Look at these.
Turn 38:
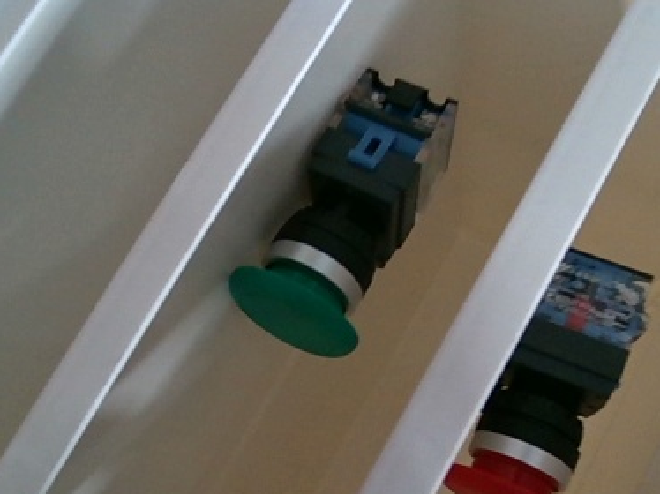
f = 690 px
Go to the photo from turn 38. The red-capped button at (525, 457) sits 7.0 inches from the camera.
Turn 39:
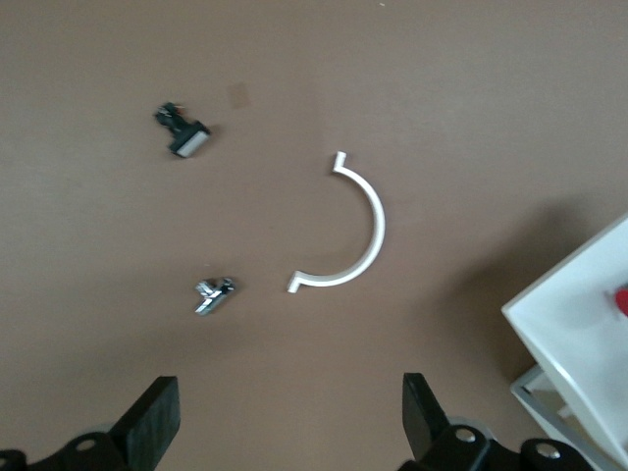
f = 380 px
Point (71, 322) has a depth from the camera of 20.0 inches.
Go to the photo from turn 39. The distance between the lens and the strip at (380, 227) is 19.7 inches.
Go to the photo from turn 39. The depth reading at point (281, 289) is 20.5 inches.
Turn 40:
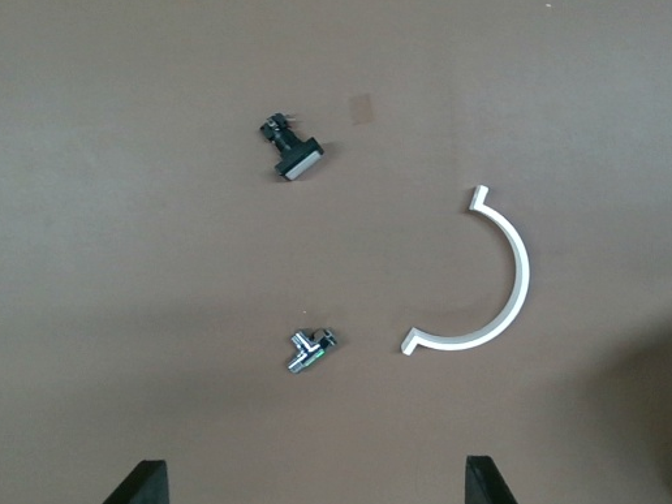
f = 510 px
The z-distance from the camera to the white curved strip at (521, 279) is 20.5 inches.
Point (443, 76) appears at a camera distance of 20.7 inches.
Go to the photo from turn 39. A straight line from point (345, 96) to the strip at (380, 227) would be 6.9 inches long.
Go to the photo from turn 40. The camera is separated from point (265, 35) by 21.0 inches.
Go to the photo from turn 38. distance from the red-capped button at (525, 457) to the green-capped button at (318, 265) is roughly 3.0 inches
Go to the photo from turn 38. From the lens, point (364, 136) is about 7.4 inches away.
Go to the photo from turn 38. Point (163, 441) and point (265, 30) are 5.7 inches apart.
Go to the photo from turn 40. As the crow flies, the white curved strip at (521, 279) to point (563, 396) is 5.8 inches.
